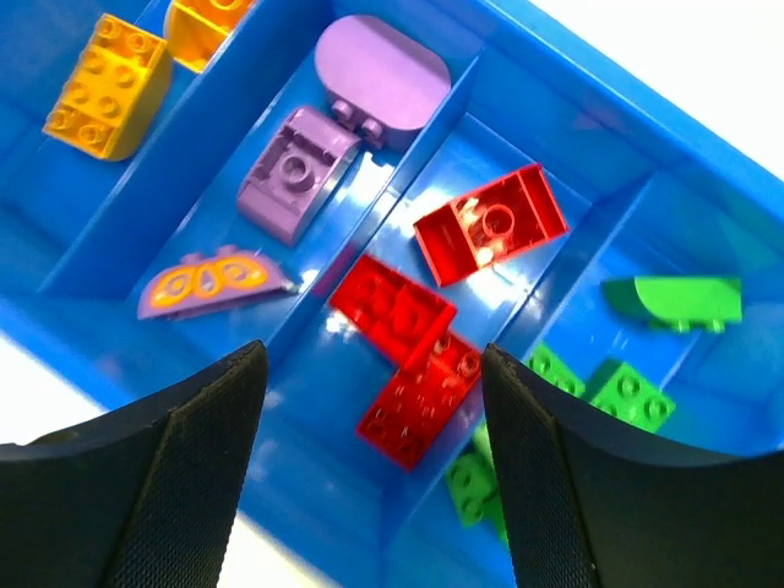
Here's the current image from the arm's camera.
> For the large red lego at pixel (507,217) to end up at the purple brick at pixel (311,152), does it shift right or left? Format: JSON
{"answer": "left"}
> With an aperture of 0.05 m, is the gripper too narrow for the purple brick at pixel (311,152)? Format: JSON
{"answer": false}
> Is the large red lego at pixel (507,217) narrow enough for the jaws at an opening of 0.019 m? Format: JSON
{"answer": false}
